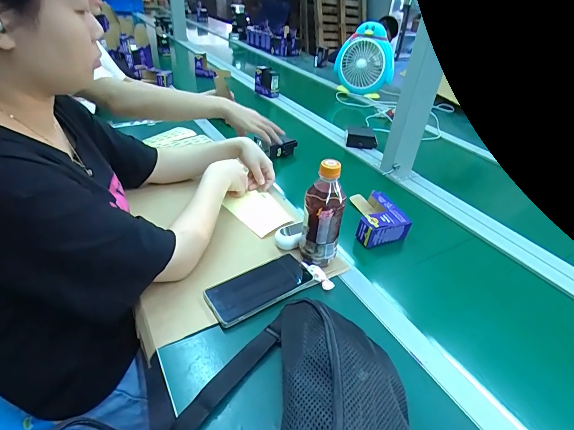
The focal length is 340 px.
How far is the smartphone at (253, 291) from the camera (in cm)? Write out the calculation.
Edges: (212, 311), (303, 266)
Physical size across the line of sight ≈ 16.2 cm
Size in pixels = √((303 - 212)² + (311 - 266)²) = 102 px
Depth = focal length × physical size / size in pixels = 340 × 16.2 / 102 = 54.0 cm
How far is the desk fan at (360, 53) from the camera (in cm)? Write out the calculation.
Edges: (366, 21), (366, 95)
Physical size across the line of sight ≈ 32.4 cm
Size in pixels = 95 - 21 = 74 px
Depth = focal length × physical size / size in pixels = 340 × 32.4 / 74 = 148.9 cm
